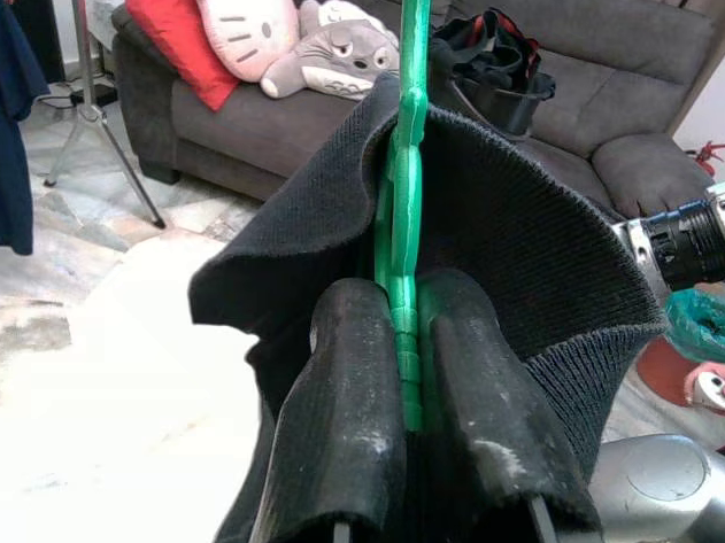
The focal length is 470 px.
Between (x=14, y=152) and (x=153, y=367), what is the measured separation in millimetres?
525

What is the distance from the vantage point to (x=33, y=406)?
0.91 metres

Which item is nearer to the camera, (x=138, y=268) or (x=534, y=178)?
(x=534, y=178)

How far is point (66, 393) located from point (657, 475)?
3.379 ft

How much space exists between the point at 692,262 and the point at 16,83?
3.582 feet

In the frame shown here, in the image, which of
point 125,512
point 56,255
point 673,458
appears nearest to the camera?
point 673,458

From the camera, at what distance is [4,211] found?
98.6 cm

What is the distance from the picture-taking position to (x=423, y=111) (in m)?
0.09

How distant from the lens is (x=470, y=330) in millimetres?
71

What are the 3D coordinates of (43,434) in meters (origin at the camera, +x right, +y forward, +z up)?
(-0.606, 0.875, -0.309)

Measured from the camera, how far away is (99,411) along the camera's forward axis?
0.93 m

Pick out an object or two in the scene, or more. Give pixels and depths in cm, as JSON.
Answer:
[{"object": "green stem", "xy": [407, 168], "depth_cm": 9.1}]

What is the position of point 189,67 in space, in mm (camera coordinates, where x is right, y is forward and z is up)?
(-512, 1356, 603)

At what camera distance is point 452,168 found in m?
0.10

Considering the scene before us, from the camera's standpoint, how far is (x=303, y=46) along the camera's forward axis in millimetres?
1423

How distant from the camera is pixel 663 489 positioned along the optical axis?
315 millimetres

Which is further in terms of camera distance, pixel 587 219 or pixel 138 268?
pixel 138 268

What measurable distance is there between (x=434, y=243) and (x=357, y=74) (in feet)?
4.73
